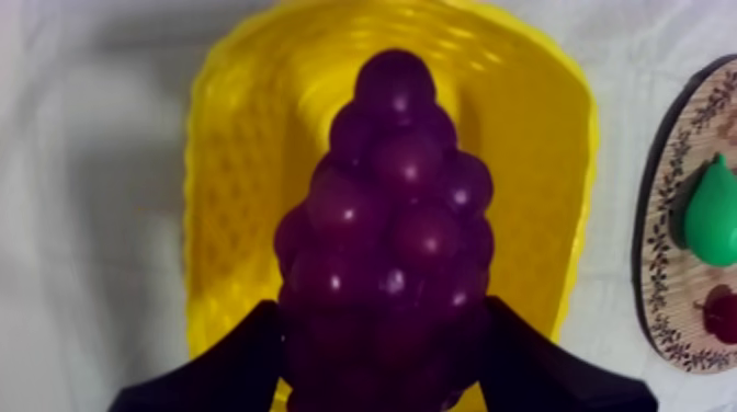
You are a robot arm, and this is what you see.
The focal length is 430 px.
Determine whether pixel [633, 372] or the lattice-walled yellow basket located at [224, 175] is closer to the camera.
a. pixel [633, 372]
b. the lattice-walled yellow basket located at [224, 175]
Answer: b.
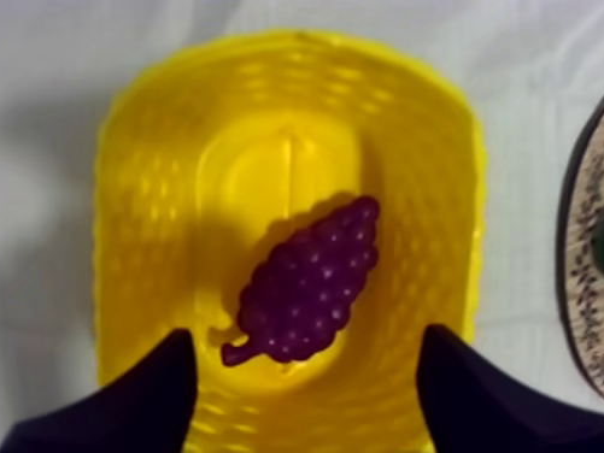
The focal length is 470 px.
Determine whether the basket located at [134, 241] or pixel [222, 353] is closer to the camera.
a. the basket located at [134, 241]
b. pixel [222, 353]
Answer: a.
